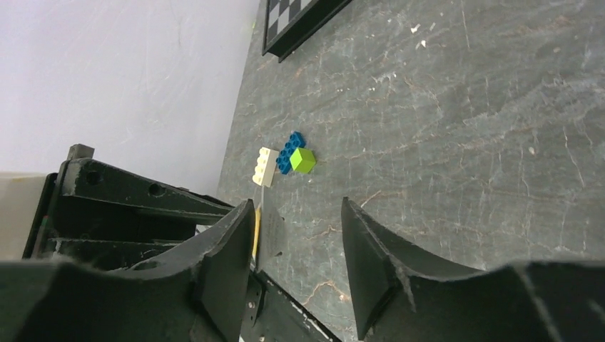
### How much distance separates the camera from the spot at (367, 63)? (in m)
0.383

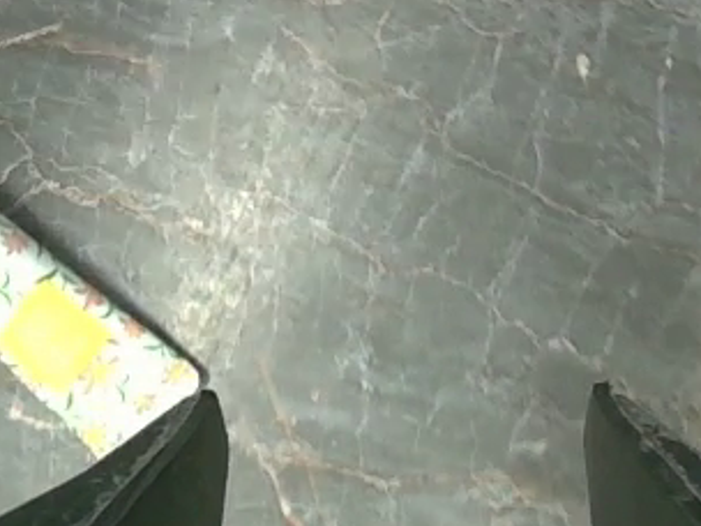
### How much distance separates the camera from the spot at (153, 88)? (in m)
0.272

